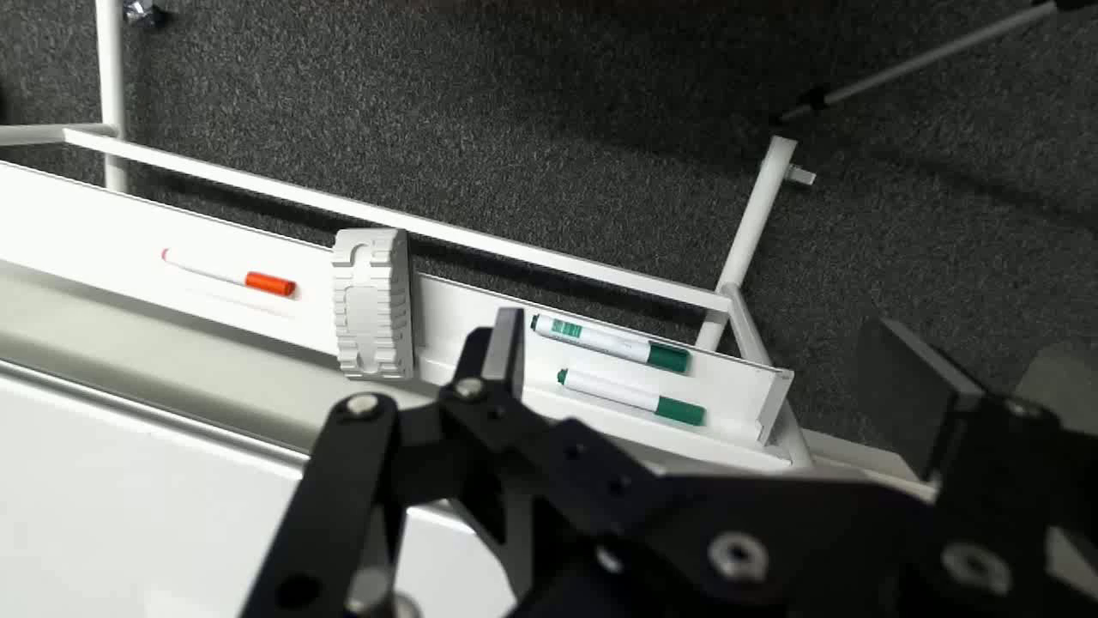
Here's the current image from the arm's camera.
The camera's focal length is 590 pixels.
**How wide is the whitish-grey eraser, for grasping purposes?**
About 6.6 cm, judging by the image.

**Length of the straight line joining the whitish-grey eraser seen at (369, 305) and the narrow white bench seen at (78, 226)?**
Close to 36.3 cm.

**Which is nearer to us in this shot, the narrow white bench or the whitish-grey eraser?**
The nearer one is the whitish-grey eraser.

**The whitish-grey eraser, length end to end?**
Roughly 12.8 cm.

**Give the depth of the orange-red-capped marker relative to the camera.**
Depth: 57.8 cm.

